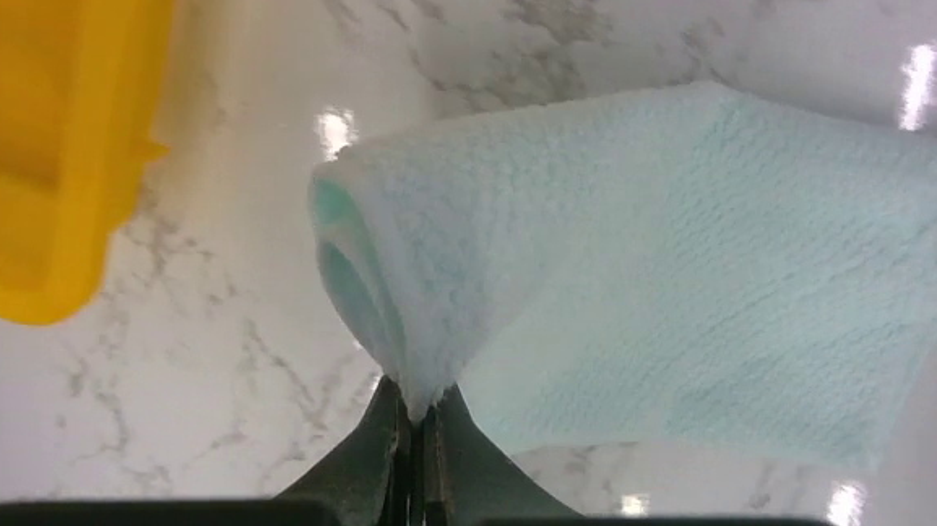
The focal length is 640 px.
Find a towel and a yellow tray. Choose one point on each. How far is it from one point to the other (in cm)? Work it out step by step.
Towel: pixel (700, 260), depth ≈ 22.0 cm
Yellow tray: pixel (30, 77), depth ≈ 21.3 cm
Gap across the image ≈ 23.8 cm
Depth gap = 22.0 - 21.3 = 0.7 cm
Straight-line distance = √(gap across the image² + depth gap²) = √(23.8² + 0.7²) = 23.8 cm
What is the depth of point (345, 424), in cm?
26.7
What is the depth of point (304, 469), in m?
0.277
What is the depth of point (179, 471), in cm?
28.0
